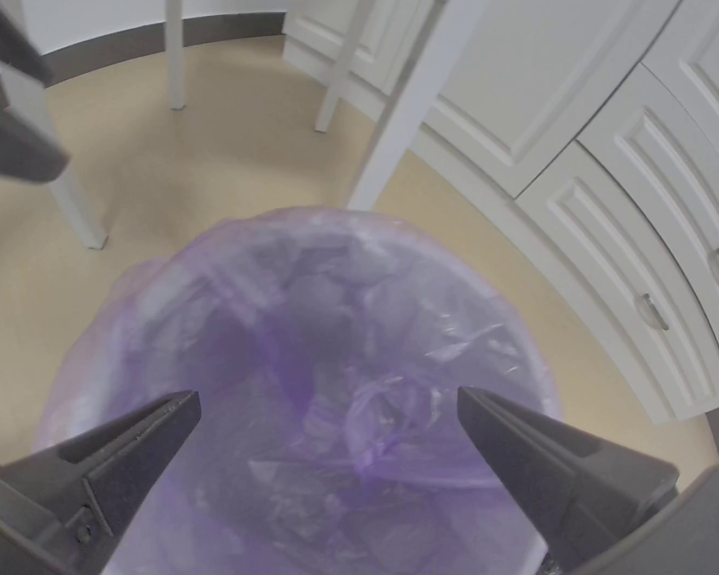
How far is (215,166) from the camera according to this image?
0.423m

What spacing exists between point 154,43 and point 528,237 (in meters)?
1.139

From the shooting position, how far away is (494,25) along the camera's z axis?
36.0 cm

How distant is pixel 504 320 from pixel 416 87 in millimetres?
160

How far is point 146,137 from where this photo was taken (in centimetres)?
39.5

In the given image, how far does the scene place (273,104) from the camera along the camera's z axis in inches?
22.09

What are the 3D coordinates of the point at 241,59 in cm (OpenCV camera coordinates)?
(-33.6, -67.2, 62.4)

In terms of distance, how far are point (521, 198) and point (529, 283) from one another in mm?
186

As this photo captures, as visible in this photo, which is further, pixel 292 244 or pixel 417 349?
pixel 417 349

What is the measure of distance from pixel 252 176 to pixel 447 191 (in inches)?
17.18

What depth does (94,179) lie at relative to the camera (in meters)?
0.322

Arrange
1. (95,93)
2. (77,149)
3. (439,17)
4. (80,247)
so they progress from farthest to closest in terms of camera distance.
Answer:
1. (95,93)
2. (77,149)
3. (80,247)
4. (439,17)

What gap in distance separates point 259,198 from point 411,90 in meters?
0.332

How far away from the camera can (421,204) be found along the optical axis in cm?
56.9

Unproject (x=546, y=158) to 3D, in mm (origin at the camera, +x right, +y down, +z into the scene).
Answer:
(370, -236, 463)

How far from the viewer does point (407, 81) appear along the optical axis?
0.536 feet

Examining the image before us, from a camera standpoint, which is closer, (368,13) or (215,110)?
(368,13)

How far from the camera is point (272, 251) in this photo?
12.5 cm

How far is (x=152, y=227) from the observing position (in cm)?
33.6

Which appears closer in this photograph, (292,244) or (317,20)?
(292,244)

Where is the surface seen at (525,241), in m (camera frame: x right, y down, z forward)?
(0.386, -0.097, 0.603)

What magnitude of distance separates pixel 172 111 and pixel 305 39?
1.433 ft

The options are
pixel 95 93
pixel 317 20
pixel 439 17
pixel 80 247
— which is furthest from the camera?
pixel 317 20
